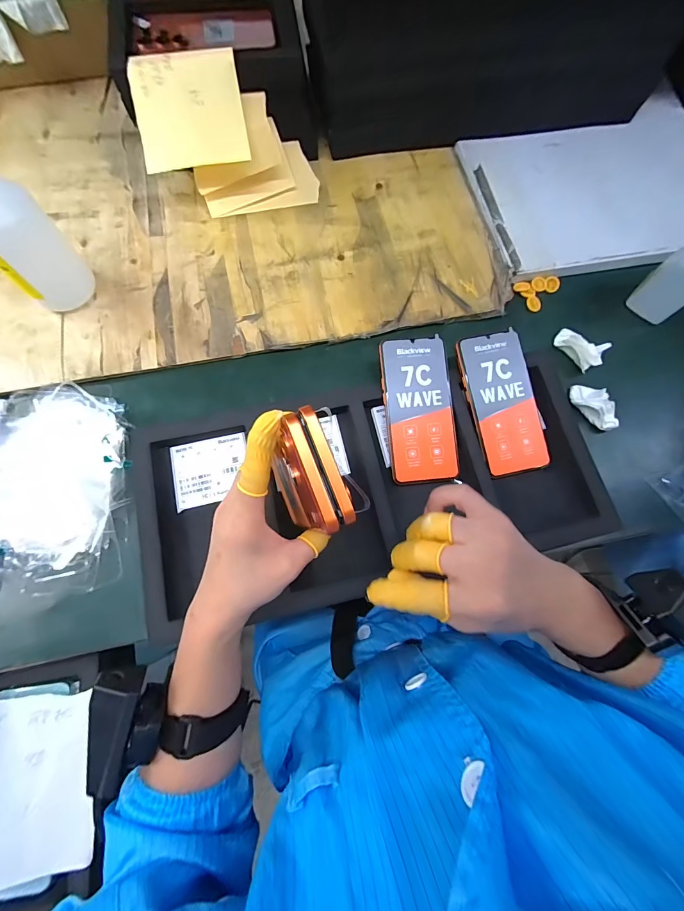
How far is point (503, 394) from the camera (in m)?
0.40
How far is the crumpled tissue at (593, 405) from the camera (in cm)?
41.8
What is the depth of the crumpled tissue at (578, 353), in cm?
43.8
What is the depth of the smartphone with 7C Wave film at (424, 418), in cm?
39.8
